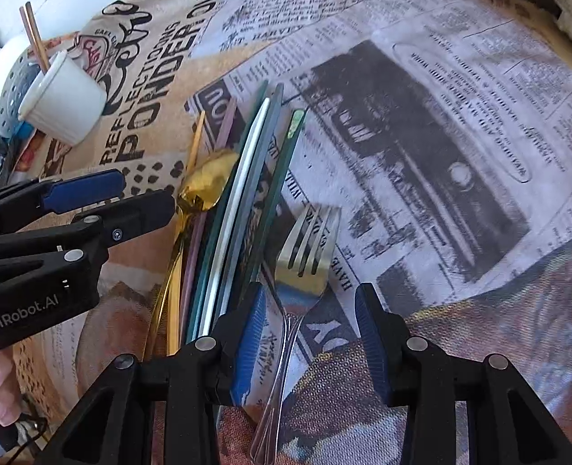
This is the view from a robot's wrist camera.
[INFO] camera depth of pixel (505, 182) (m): 0.117
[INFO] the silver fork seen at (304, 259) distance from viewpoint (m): 0.135
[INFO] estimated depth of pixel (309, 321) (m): 0.134
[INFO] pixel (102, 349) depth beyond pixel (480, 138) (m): 0.044
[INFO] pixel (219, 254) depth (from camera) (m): 0.151
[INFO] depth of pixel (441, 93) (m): 0.139
